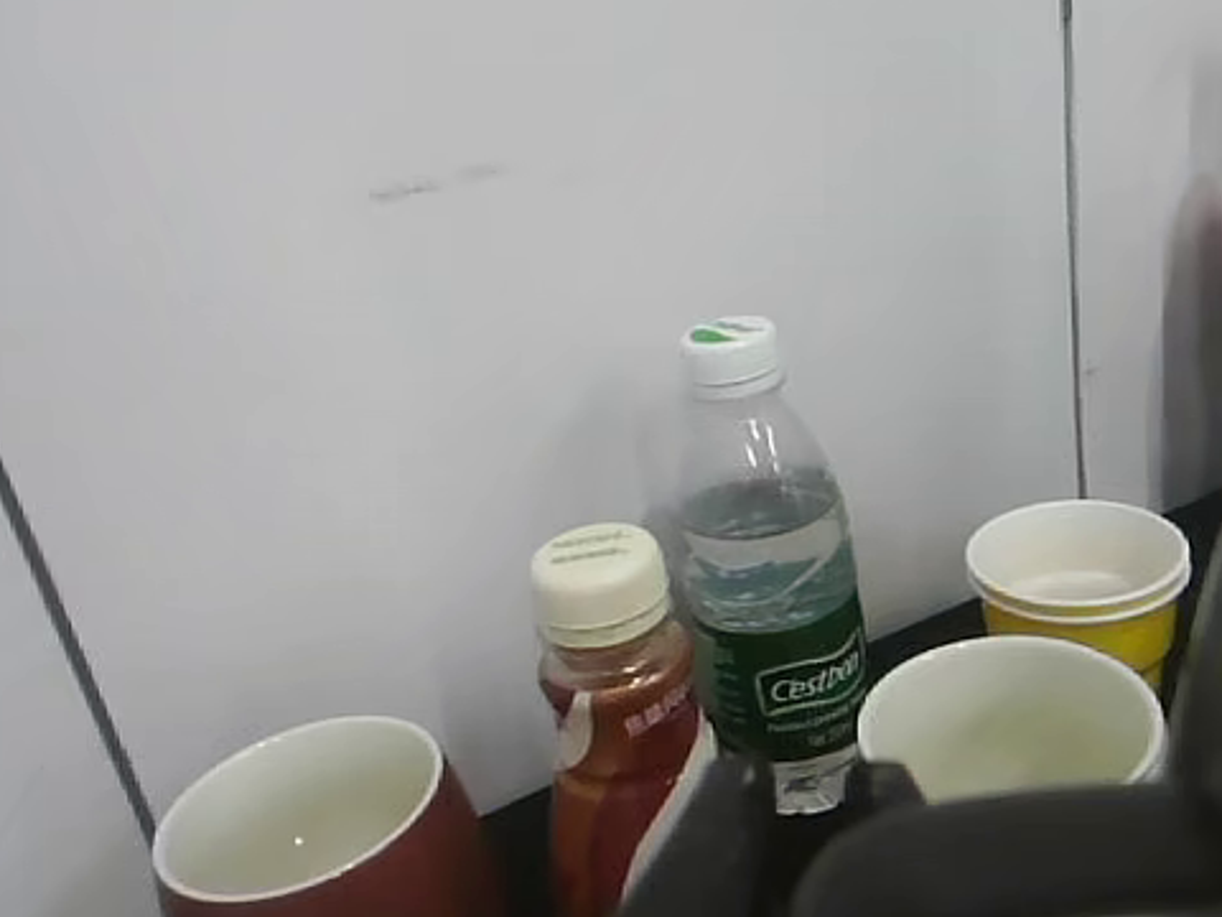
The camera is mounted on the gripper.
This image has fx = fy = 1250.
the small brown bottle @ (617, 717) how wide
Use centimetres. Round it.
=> About 3 cm.
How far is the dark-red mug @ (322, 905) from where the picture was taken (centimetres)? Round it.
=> About 31 cm.
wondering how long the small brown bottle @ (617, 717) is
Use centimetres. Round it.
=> About 8 cm.
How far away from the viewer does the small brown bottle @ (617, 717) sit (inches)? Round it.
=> About 11 in.
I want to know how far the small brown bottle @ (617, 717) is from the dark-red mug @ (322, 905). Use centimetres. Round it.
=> About 9 cm.
